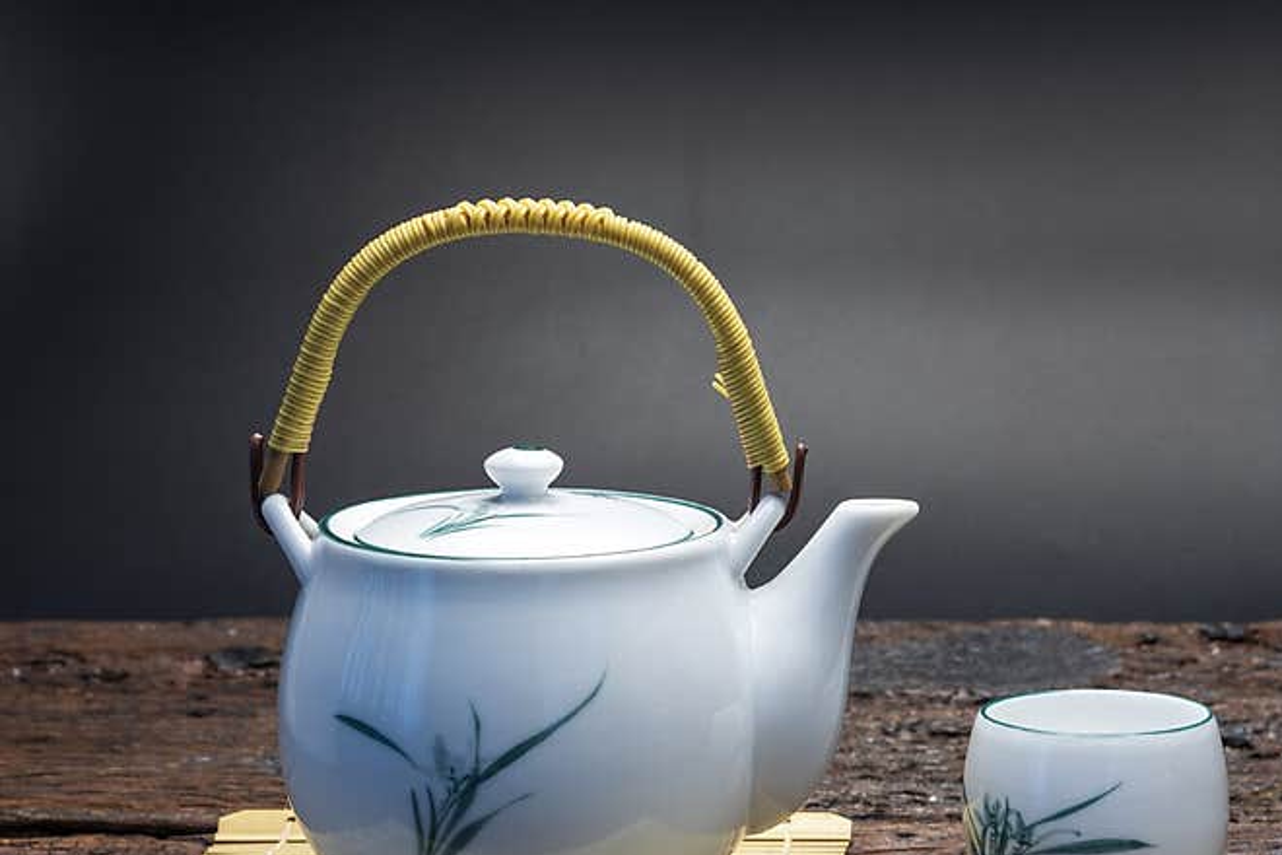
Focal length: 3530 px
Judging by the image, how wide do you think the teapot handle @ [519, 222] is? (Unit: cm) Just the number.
11.4
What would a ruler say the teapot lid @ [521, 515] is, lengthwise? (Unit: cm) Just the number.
10.4
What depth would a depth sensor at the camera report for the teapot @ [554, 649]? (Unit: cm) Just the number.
89.7
